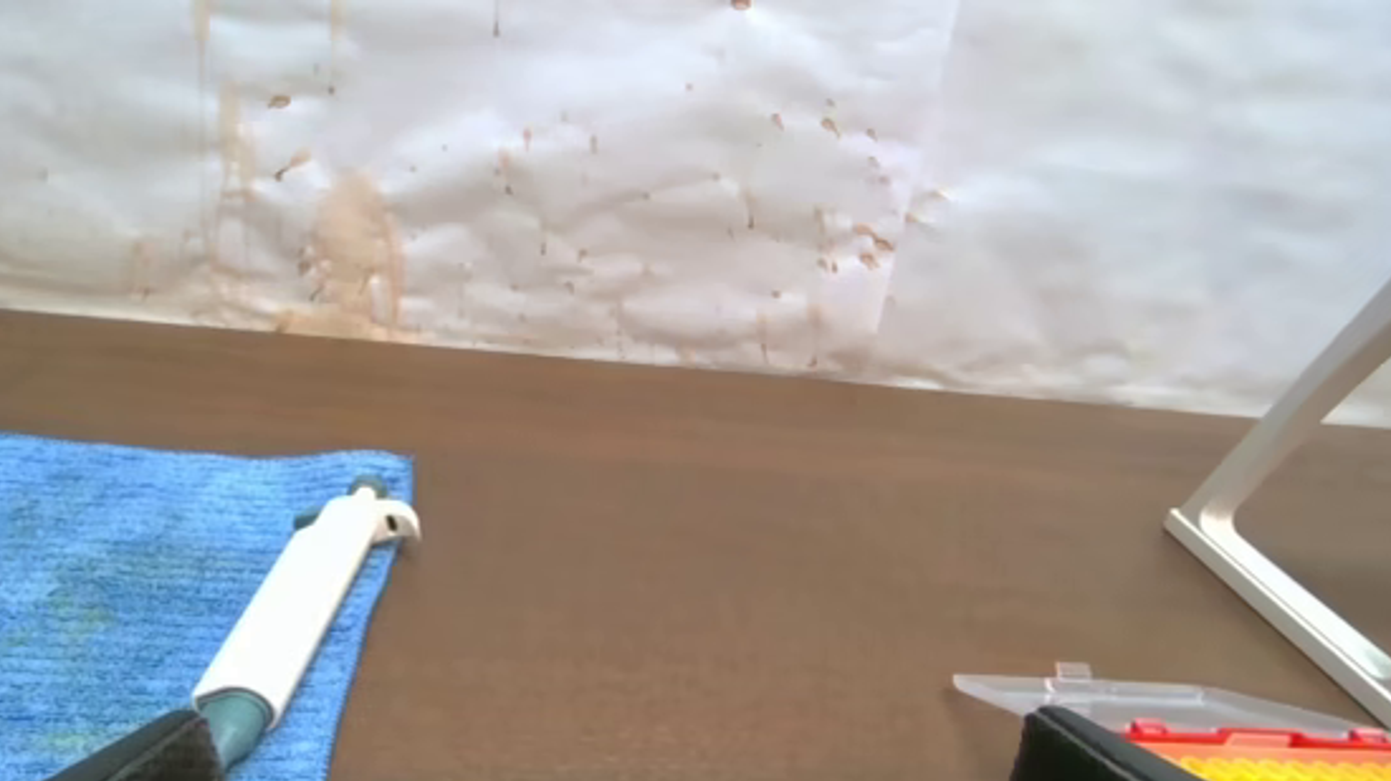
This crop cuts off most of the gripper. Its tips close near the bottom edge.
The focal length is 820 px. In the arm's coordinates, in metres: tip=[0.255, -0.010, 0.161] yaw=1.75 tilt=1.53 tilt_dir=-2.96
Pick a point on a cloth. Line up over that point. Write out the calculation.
Cloth: at (39, 567)
Where the gripper would land: below the image
Offset right in the image ≈ -0.234 m
Offset up in the image ≈ 0.197 m
Image right, in the arm's axes = (cos(yaw), sin(yaw)) = (cos(1.75), sin(1.75)) = (-0.178, 0.984)
Image up, in the arm's axes = (-sin(yaw), cos(yaw)) = (-0.984, -0.178)
Move = offset right × image right + offset up × image up = -0.234 × (-0.178, 0.984) + 0.197 × (-0.984, -0.178) = (-0.152, -0.265) m
New position = tip + move = (0.255, -0.010) + (-0.152, -0.265) = (0.103, -0.275) m
Length of the move = √((-0.152)² + (-0.265)²) = 0.305 m
Lined up before the move (within 0.02 m)? 0.305 ≥ 0.02, so no
